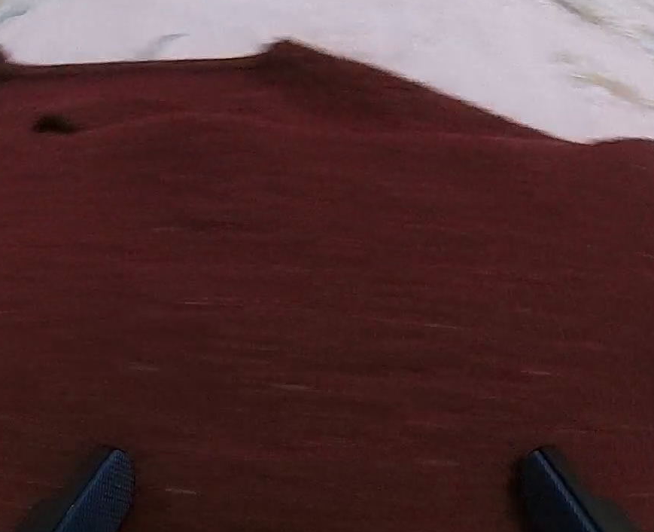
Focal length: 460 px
| pixel [443, 19] distance to camera | 26cm. |
| pixel [576, 160] distance from viewpoint | 15cm. |
| distance from camera to pixel [62, 148] | 15cm. |
| pixel [162, 343] vs pixel [350, 529] nearer | Pixel [350, 529]. |
| closer: pixel [631, 65] or pixel [62, 132] | Pixel [62, 132]. |
| 3D distance between pixel [443, 19] and pixel [162, 343] | 26cm. |
